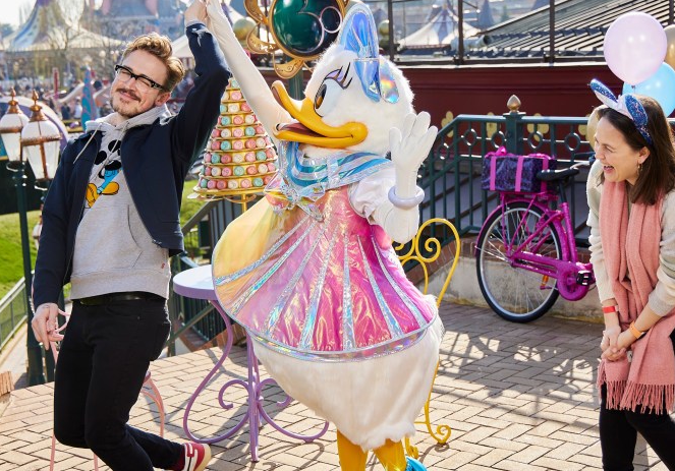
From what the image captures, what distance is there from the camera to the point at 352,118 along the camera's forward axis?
12.0ft

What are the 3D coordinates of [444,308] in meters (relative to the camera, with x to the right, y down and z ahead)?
(0.81, 0.56, 7.34)

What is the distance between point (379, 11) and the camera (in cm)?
1544

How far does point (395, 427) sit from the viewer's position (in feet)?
11.6

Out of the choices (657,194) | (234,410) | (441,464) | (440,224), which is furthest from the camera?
(440,224)

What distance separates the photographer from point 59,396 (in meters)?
3.57

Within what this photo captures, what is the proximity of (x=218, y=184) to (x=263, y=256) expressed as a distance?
1.51 metres

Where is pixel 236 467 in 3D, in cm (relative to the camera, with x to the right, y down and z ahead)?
(-47, 109, 451)

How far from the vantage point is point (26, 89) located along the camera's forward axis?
59.6 metres

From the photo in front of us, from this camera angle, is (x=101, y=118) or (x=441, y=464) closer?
(x=101, y=118)

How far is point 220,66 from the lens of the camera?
351 cm

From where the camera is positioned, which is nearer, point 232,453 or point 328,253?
point 328,253

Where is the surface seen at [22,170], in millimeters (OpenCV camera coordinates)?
(-3090, -640, 9455)

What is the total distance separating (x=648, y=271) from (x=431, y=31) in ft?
69.2

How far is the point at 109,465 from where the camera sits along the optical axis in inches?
138

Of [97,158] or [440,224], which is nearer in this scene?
[97,158]

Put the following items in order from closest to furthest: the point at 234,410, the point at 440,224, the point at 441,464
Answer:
the point at 441,464 < the point at 234,410 < the point at 440,224

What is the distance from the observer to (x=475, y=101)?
9.48 metres

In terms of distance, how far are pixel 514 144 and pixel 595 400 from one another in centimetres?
246

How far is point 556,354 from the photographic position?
236 inches

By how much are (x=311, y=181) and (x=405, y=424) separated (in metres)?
0.97

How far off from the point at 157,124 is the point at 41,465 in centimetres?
200

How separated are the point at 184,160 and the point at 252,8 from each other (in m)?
2.26
